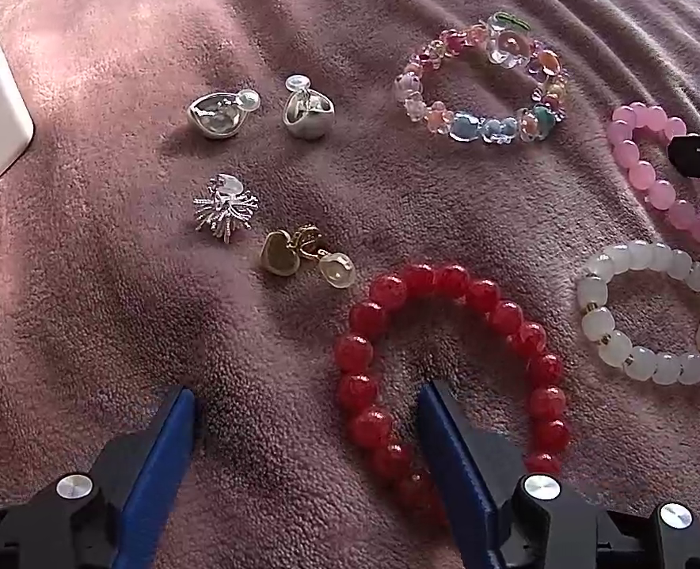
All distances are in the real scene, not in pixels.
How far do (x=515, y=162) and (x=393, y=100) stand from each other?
0.052 metres

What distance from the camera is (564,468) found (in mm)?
113

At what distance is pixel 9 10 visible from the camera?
0.215 meters

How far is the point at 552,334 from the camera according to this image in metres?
0.134

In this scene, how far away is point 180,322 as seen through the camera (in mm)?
124

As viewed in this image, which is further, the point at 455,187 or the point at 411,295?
the point at 455,187

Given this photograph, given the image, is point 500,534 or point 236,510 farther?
point 236,510

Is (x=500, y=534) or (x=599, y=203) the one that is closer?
(x=500, y=534)

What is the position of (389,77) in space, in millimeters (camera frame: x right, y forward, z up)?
(17, 183, 83)

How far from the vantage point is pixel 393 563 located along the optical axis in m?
0.097

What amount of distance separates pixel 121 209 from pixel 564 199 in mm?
151

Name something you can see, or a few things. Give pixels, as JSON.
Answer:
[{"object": "red bead bracelet", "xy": [503, 312]}]

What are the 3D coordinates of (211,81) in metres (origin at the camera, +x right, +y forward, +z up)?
(-0.056, 0.183, 0.084)

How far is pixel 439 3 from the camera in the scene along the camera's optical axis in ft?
0.692

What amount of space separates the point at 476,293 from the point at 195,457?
8.5 centimetres

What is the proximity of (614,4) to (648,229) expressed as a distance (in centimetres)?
18.2

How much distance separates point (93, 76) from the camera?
7.05 inches

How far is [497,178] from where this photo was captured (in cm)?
15.8
